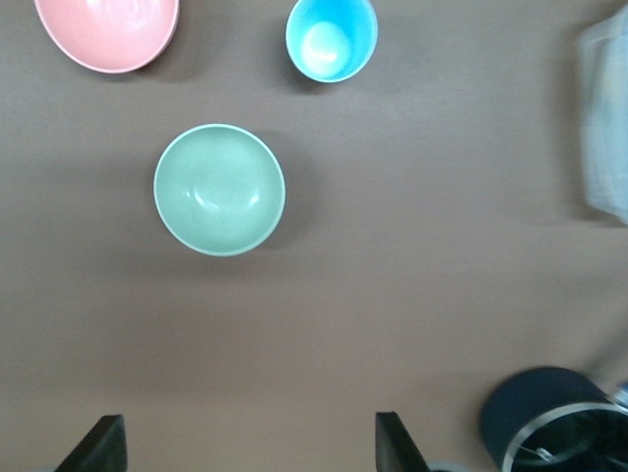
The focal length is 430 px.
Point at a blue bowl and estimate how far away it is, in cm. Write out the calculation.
Position in the image: (332, 32)
Edges: (286, 40), (376, 40)
Size in the image = 376 − 286 = 90 px
True size ≈ 8.7 cm
Depth = focal length × true size / size in the image = 430 × 8.7 / 90 = 41.6 cm
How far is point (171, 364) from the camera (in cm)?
56.6
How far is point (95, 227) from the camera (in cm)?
51.2
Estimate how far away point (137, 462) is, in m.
0.623
